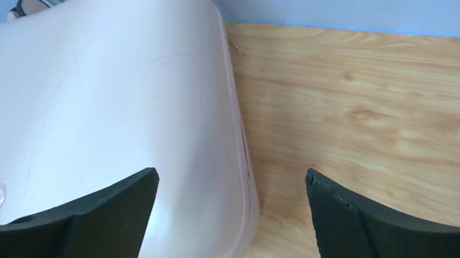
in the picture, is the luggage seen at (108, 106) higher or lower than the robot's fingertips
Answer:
Higher.
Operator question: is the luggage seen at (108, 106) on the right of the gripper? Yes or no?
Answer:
no
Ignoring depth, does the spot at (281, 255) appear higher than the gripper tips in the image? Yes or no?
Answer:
No.
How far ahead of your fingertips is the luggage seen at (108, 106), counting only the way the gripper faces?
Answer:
Approximately 118 millimetres.
